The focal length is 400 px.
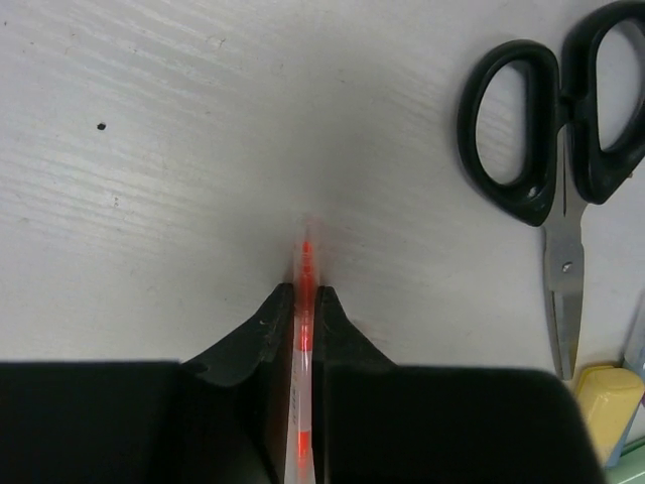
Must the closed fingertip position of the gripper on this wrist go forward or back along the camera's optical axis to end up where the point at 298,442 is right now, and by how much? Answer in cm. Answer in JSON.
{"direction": "forward", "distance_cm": 3.1}

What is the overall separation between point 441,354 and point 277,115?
0.400 feet

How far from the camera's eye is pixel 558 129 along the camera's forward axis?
0.392 ft

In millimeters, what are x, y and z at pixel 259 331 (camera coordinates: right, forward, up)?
(-15, 97, -20)

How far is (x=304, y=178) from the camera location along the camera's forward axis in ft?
0.419

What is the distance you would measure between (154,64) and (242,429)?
0.318 ft

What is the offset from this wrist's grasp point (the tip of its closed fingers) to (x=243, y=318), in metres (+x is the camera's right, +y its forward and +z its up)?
(-0.024, 0.004, -0.010)

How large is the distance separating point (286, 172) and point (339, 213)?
23 millimetres

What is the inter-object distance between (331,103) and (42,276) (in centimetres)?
11.5

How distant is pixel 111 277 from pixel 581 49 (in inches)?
6.47

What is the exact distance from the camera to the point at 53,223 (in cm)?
12.8

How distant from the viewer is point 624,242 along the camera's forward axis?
15.1cm

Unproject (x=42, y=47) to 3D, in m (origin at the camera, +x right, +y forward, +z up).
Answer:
(-0.073, 0.104, 0.053)

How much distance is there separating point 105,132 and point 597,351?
0.219m

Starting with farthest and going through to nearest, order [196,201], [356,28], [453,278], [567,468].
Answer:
[453,278] → [196,201] → [356,28] → [567,468]

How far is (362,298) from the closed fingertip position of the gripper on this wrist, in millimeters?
23

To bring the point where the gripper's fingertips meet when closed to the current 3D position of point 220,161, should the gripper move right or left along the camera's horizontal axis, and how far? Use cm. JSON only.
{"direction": "left", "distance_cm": 2.5}

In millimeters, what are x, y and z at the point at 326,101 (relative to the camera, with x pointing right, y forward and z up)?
(2, 116, 43)

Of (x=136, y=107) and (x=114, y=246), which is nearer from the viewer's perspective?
(x=136, y=107)

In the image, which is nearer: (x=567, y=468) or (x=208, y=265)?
(x=567, y=468)

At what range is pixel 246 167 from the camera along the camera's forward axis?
12.4 cm

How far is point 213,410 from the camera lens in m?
0.049

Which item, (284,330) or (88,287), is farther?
(88,287)

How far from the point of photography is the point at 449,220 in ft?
0.459

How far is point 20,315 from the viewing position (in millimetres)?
144

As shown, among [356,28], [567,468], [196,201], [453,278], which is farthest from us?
[453,278]

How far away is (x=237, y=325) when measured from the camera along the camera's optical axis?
0.155 m
